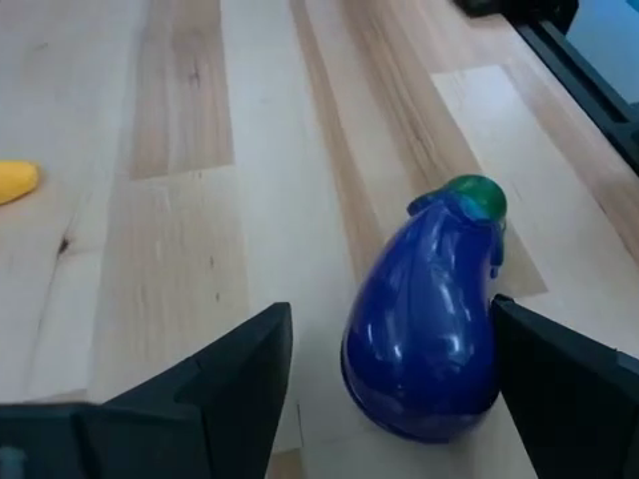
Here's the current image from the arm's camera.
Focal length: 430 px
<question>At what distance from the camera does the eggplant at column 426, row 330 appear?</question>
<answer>8.8 cm</answer>
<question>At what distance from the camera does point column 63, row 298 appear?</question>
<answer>13.1 cm</answer>
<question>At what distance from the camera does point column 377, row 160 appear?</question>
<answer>15.9 cm</answer>
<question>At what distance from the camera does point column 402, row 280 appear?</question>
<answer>9.4 cm</answer>
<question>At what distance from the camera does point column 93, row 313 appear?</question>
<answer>12.8 cm</answer>
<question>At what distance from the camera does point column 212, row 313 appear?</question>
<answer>12.6 cm</answer>
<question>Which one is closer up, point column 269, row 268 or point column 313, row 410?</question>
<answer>point column 313, row 410</answer>
